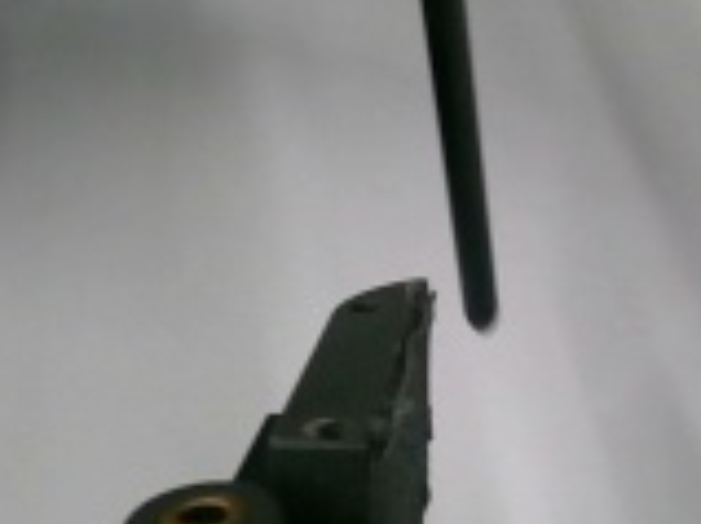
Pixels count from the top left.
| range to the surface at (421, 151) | 25.0 cm |
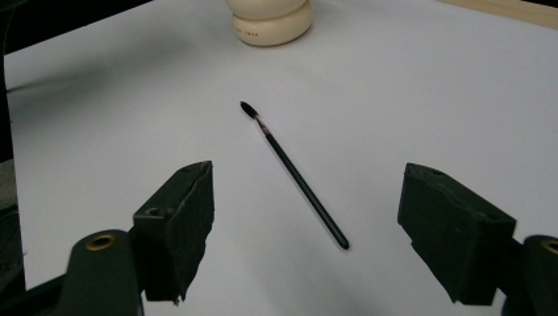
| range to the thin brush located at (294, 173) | 21.6 cm |
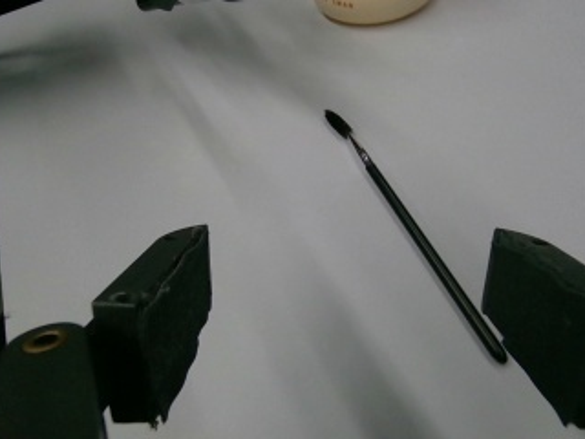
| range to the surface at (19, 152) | 29.3 cm |
